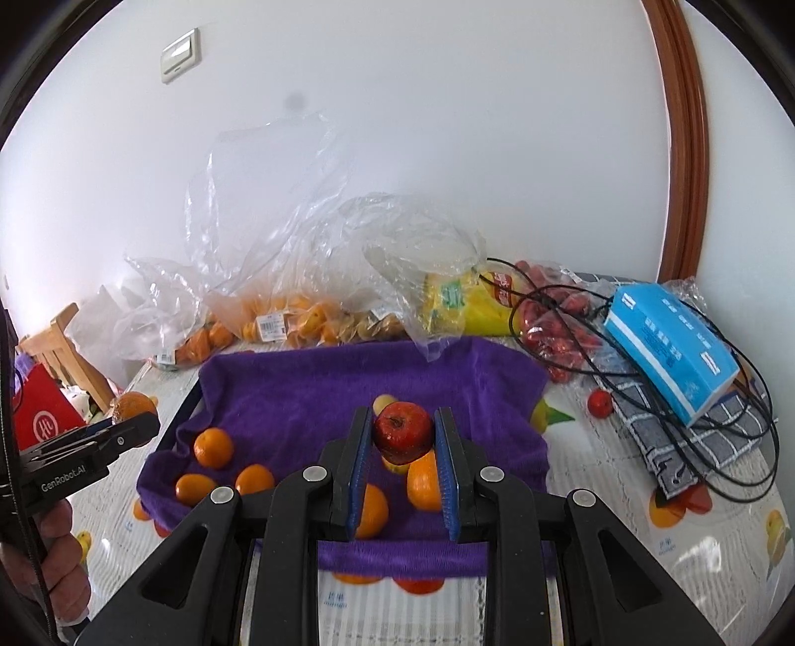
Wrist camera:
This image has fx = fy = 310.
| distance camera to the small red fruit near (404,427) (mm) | 107 |
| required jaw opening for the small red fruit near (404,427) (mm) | 22 |
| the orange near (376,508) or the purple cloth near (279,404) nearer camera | orange |
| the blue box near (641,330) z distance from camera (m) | 0.235 |
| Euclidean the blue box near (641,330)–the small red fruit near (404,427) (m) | 0.270 |
